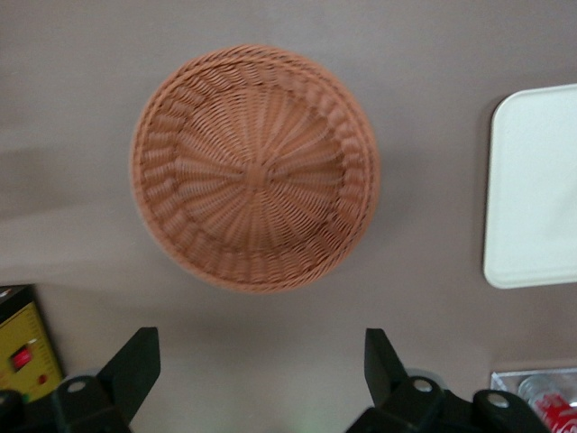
Compute the depth of point (501, 207) in camera coordinates. Reply in plain English. Maybe 18.3 inches.
What margin of depth does point (361, 358) have over point (356, 33)? Reply in plain English. 5.8 inches farther.
Checking: how far is the reddish-brown wicker basket at pixel (254, 167) from my camera right now? Reply in plain English. 17.5 inches or so.
